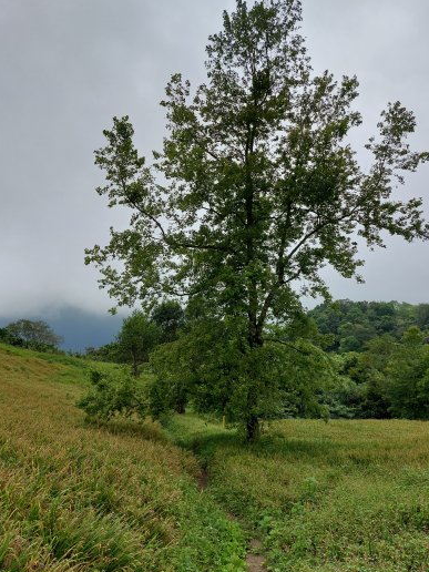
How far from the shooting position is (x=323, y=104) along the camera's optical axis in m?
17.3

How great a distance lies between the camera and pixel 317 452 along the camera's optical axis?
15597 mm

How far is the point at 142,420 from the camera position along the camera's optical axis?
728 inches

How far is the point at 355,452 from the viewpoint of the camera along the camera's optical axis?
15137mm

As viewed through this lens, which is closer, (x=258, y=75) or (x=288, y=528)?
(x=288, y=528)

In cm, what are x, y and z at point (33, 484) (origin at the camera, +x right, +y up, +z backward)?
(-291, -321, -644)

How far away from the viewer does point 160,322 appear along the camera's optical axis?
3833cm

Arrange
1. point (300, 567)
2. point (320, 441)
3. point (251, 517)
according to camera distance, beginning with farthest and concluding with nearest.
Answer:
point (320, 441)
point (251, 517)
point (300, 567)

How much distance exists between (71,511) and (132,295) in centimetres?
1108

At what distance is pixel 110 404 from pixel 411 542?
13.3 m

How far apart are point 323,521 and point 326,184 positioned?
11914 millimetres

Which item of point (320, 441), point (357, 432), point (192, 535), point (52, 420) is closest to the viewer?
point (192, 535)

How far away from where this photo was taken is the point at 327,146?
53.7 feet

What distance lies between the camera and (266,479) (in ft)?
37.6

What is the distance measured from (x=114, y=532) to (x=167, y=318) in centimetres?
3178

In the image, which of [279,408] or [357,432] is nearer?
[279,408]

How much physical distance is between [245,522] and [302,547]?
2.54 meters

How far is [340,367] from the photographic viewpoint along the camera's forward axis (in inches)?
707

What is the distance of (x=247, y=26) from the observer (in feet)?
53.3

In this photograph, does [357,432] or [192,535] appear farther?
[357,432]

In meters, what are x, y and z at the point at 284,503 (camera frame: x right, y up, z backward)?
(1.76, -5.48, -9.86)

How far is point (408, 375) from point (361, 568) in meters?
55.2

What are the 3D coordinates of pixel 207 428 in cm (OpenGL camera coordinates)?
(-43, -947, -2611)
